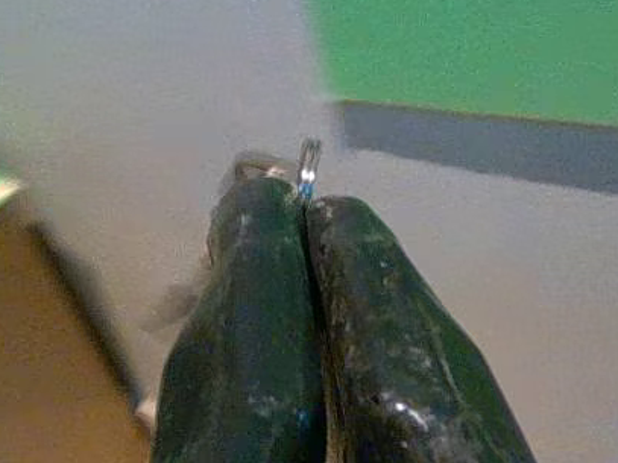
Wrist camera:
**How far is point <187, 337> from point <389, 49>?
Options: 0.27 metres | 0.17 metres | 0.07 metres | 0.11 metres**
0.27 metres

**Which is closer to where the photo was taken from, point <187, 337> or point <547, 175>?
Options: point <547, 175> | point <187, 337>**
point <187, 337>

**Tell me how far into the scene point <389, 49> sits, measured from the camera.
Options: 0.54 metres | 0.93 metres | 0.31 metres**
0.31 metres

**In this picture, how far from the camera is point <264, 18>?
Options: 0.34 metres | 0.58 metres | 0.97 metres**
0.34 metres

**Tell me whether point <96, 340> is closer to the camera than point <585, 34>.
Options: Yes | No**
No

